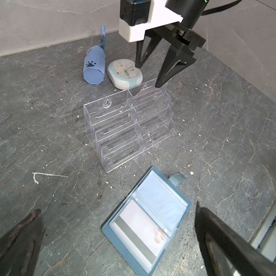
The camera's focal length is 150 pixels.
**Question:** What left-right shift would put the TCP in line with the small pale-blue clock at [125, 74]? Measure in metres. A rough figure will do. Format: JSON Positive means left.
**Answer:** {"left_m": -0.02}

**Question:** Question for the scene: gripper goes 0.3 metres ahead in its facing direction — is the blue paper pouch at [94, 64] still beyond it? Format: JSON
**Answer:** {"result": true}

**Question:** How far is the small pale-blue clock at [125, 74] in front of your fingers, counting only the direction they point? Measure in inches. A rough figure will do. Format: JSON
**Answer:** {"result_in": 16}

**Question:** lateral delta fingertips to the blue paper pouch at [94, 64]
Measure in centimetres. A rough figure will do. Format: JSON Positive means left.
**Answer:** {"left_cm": 6}

